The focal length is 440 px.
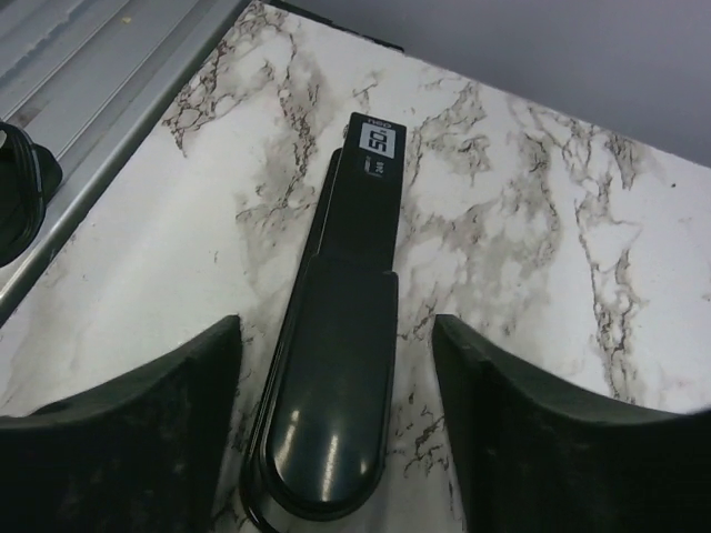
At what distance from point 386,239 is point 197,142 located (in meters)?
0.114

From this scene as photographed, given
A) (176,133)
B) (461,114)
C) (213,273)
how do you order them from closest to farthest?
(213,273) → (176,133) → (461,114)

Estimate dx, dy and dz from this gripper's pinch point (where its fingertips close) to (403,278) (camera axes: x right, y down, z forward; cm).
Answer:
(2.6, -1.4, 3.2)

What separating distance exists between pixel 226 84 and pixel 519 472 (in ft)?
0.692

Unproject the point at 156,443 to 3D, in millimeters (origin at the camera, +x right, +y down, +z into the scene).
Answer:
(-36, 32, 78)

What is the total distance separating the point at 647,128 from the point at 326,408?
0.938 ft

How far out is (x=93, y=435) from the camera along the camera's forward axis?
60 mm

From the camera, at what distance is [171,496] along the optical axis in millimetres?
85

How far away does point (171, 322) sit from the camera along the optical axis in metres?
0.158

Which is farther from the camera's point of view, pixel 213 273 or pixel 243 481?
pixel 213 273

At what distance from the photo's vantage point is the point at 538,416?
64mm

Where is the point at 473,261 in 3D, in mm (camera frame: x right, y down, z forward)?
(51, -3, 191)

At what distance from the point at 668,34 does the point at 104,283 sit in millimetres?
303

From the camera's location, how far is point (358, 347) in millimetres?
105

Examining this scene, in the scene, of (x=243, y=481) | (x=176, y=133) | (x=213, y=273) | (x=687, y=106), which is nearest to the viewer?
(x=243, y=481)

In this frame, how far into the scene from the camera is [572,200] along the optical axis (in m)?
0.217

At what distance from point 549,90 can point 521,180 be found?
99 mm

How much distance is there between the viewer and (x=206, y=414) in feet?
0.344

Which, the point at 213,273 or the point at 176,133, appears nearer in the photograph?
the point at 213,273

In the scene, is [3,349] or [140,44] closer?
[3,349]

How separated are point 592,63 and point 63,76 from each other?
0.283 m

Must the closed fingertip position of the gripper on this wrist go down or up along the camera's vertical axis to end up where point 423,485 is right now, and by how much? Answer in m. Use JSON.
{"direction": "down", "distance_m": 0.055}

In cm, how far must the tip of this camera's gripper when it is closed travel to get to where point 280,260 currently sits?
4.2

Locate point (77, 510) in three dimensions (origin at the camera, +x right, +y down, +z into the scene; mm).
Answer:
(-39, 34, 60)

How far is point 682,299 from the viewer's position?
20.0 centimetres

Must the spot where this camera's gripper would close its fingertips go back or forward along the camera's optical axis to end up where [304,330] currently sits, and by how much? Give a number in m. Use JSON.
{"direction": "back", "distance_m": 0.044}

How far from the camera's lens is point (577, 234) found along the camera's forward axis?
207 mm
